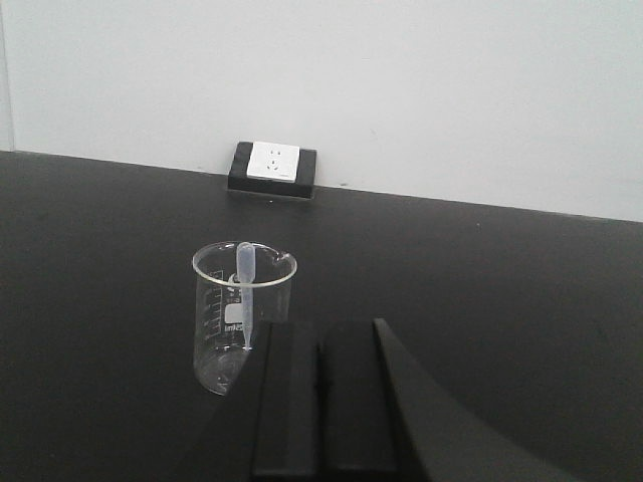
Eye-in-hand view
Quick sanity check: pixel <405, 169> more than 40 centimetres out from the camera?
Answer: Yes
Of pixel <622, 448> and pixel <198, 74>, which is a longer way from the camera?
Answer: pixel <198, 74>
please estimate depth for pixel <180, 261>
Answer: About 57 centimetres from the camera.
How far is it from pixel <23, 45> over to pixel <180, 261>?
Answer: It's about 58 centimetres.
